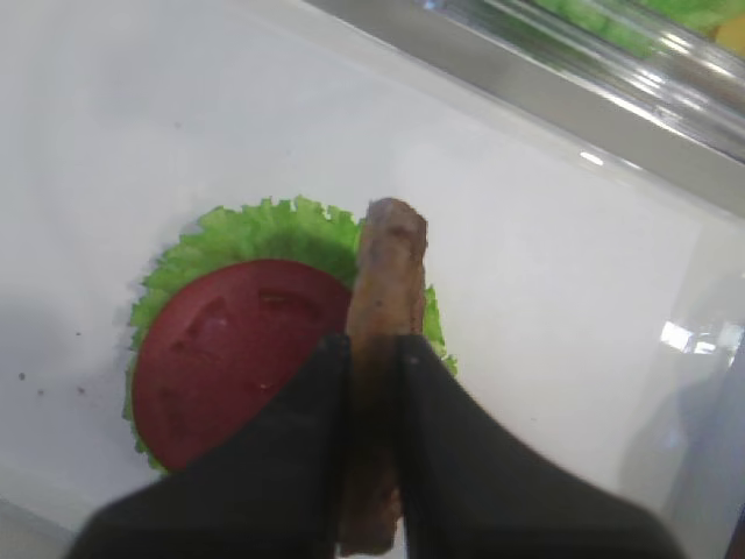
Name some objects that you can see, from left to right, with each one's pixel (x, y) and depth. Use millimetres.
red tomato slice: [231, 339], 192 mm
green lettuce leaf: [302, 230], 207 mm
clear food container: [581, 196], 241 mm

